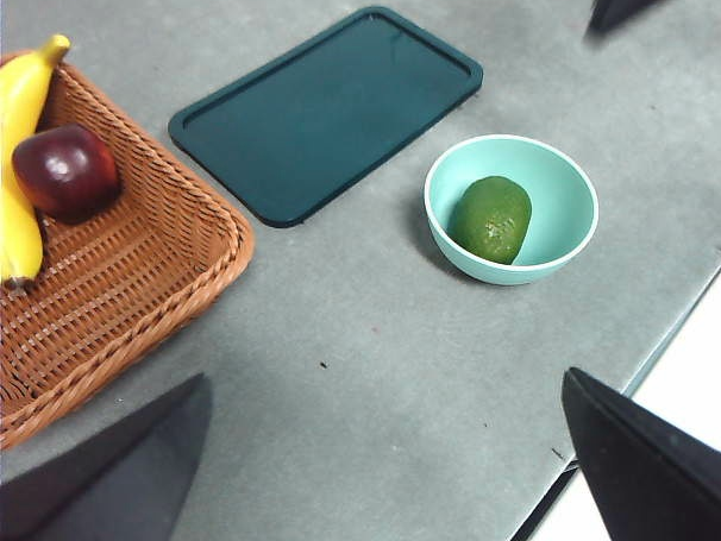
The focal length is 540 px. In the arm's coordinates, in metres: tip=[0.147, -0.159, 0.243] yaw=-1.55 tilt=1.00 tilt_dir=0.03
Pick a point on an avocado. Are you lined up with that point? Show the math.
Avocado: pixel (490, 219)
Where the gripper would land if lowered straight down: below the image
Error right in the image ~ 0.068 m
Error up in the image ~ 0.197 m
Image right, in the arm's axes = (cos(yaw), sin(yaw)) = (cos(-1.55), sin(-1.55)) = (0.021, -1.000)
Image up, in the arm's axes = (-sin(yaw), cos(yaw)) = (1.000, 0.021)
Move = error right * image right + error up * image up = 0.068 * (0.021, -1.000) + 0.197 * (1.000, 0.021) = (0.198, -0.064) m
Goal = tip + move = (0.147, -0.159) + (0.198, -0.064) = (0.345, -0.223) m
Distance to move = sqrt(0.198**2 + (-0.064)**2) = 0.208 m
Lined up (within 0.02 m)? 0.208 >= 0.02, so no
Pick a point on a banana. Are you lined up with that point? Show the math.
Banana: pixel (20, 99)
Where the gripper would land if lowered straight down: below the image
Error right in the image ~ -0.277 m
Error up in the image ~ 0.287 m
Image right, in the arm's axes = (cos(yaw), sin(yaw)) = (cos(-1.55), sin(-1.55)) = (0.021, -1.000)
Image up, in the arm's axes = (-sin(yaw), cos(yaw)) = (1.000, 0.021)
Move = error right * image right + error up * image up = -0.277 * (0.021, -1.000) + 0.287 * (1.000, 0.021) = (0.281, 0.283) m
Goal = tip + move = (0.147, -0.159) + (0.281, 0.283) = (0.428, 0.124) m
Distance to move = sqrt(0.281**2 + 0.283**2) = 0.399 m
Lined up (within 0.02 m)? 0.399 >= 0.02, so no
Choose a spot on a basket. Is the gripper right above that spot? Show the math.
Basket: pixel (113, 280)
Where the gripper would land if lowered straight down: below the image
Error right in the image ~ -0.199 m
Error up in the image ~ 0.168 m
Image right, in the arm's axes = (cos(yaw), sin(yaw)) = (cos(-1.55), sin(-1.55)) = (0.021, -1.000)
Image up, in the arm's axes = (-sin(yaw), cos(yaw)) = (1.000, 0.021)
Move = error right * image right + error up * image up = -0.199 * (0.021, -1.000) + 0.168 * (1.000, 0.021) = (0.164, 0.203) m
Goal = tip + move = (0.147, -0.159) + (0.164, 0.203) = (0.311, 0.044) m
Distance to move = sqrt(0.164**2 + 0.203**2) = 0.261 m
Lined up (within 0.02 m)? 0.261 >= 0.02, so no
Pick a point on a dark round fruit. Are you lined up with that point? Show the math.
Dark round fruit: pixel (64, 171)
Where the gripper would land if lowered straight down: below the image
Error right in the image ~ -0.223 m
Error up in the image ~ 0.217 m
Image right, in the arm's axes = (cos(yaw), sin(yaw)) = (cos(-1.55), sin(-1.55)) = (0.021, -1.000)
Image up, in the arm's axes = (-sin(yaw), cos(yaw)) = (1.000, 0.021)
Move = error right * image right + error up * image up = -0.223 * (0.021, -1.000) + 0.217 * (1.000, 0.021) = (0.212, 0.228) m
Goal = tip + move = (0.147, -0.159) + (0.212, 0.228) = (0.359, 0.069) m
Distance to move = sqrt(0.212**2 + 0.228**2) = 0.311 m
Lined up (within 0.02 m)? 0.311 >= 0.02, so no
